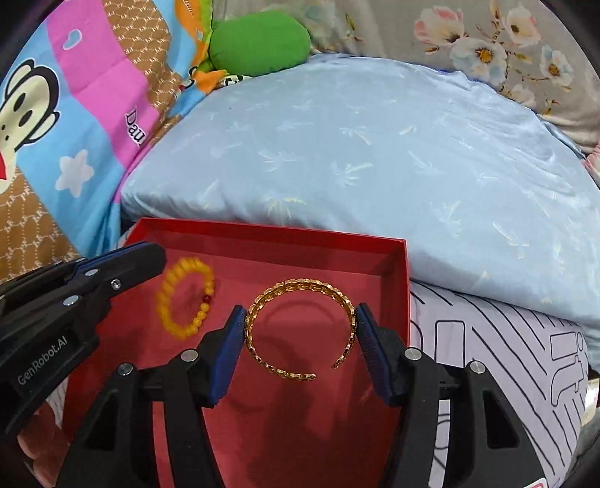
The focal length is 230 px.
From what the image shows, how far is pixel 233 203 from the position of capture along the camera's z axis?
20.3 cm

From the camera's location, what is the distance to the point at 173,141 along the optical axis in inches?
12.19

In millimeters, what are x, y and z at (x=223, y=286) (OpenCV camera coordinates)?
(-67, 29, 191)

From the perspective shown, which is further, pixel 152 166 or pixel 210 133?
pixel 210 133

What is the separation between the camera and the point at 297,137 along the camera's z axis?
0.263m

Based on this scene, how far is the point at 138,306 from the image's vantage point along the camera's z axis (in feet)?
0.613

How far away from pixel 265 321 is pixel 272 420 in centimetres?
7.6

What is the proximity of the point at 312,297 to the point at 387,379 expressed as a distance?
113mm

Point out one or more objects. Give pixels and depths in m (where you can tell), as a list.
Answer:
- red box [398,293]: 0.140 m
- gold cuff bangle [300,327]
- yellow bead bracelet [188,297]

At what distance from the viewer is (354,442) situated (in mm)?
113

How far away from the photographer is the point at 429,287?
6.74 inches

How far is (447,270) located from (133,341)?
281 mm

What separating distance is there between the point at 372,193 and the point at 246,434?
0.219 meters

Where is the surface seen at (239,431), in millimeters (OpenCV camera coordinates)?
(-43, 125, 123)

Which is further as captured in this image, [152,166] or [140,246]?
[152,166]

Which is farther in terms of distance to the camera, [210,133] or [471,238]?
[210,133]

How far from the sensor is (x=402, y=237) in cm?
16.8

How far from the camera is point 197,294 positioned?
0.189 meters
